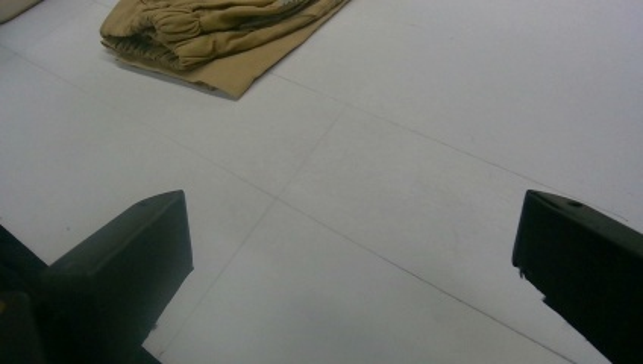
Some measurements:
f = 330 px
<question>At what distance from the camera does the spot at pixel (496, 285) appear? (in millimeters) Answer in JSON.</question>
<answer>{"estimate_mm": 178}</answer>
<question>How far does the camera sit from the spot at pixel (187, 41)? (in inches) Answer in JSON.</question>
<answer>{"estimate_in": 10.2}</answer>
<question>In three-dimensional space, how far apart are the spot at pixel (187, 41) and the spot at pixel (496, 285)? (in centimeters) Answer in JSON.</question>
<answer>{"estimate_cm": 27.3}</answer>
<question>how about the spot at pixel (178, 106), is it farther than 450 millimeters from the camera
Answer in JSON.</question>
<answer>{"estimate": false}</answer>
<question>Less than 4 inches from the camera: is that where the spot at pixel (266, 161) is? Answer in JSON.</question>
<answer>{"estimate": false}</answer>
